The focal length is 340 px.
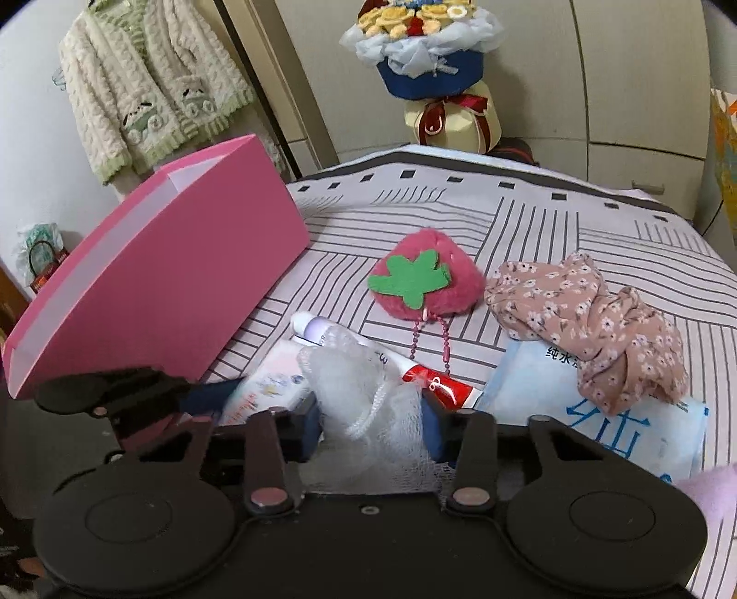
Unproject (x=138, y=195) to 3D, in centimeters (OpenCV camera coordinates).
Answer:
(-27.4, -14.8, 32.1)

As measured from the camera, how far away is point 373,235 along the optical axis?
0.960 ft

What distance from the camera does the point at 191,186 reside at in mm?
196

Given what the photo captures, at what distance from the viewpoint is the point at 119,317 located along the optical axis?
173 mm

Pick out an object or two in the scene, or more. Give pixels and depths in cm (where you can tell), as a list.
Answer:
- white mesh pouf [369, 392]
- bigger blue pack [572, 393]: 13.4 cm
- fuzzy strawberry [426, 281]: 18.7 cm
- floral cloth [590, 323]: 12.0 cm
- bouquet [424, 51]: 41.9 cm
- knit cardigan [152, 88]: 68.0 cm

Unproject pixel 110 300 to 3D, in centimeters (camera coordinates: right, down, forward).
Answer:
(-15.8, -1.2, 16.5)

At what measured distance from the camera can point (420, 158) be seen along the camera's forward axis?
1.230ft

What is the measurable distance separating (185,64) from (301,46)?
1.336ft

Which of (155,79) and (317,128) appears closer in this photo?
(155,79)

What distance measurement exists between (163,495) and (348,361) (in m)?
0.10

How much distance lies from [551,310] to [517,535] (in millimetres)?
108

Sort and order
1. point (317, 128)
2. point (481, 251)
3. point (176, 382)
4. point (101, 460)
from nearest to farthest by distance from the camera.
point (101, 460), point (176, 382), point (481, 251), point (317, 128)

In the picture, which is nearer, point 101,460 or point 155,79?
point 101,460

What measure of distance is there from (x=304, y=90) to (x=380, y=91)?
15.82 inches

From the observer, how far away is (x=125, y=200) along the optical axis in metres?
0.31

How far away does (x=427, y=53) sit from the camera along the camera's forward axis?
1.390ft

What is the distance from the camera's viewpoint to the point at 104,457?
0.340 feet

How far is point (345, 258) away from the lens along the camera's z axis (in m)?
0.28
